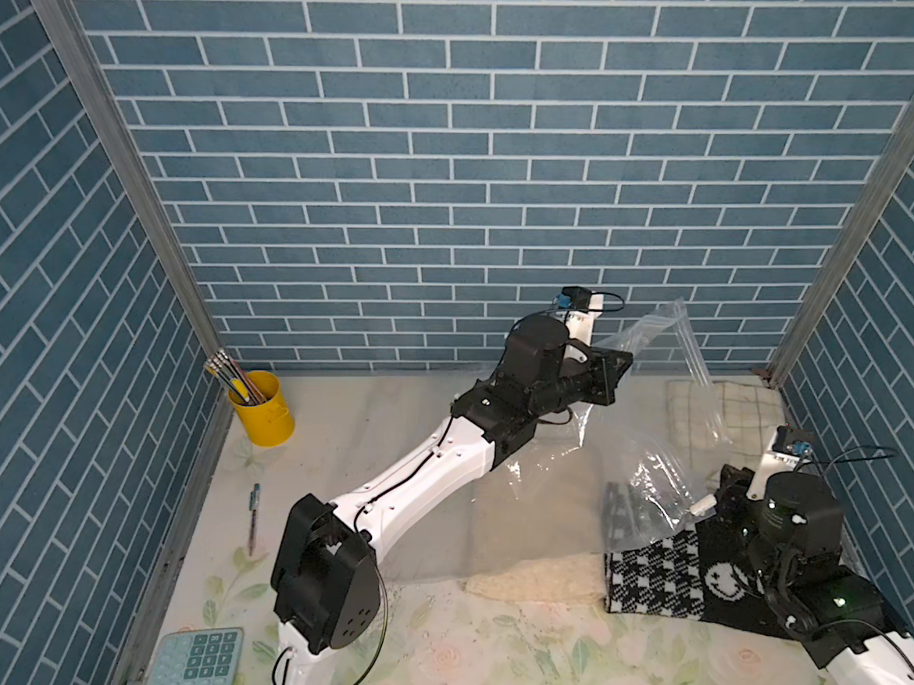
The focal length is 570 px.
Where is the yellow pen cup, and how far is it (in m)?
(269, 423), 1.058 m
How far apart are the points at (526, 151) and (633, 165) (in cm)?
17.4
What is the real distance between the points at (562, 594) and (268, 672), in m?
0.45
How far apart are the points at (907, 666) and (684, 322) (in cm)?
54.9
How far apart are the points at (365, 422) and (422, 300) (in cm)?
26.5
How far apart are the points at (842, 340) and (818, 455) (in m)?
0.23
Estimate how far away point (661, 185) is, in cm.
94.2
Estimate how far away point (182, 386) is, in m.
1.09
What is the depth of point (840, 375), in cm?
106.6
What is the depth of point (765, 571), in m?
0.59
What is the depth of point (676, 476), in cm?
71.9
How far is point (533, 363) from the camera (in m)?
0.62
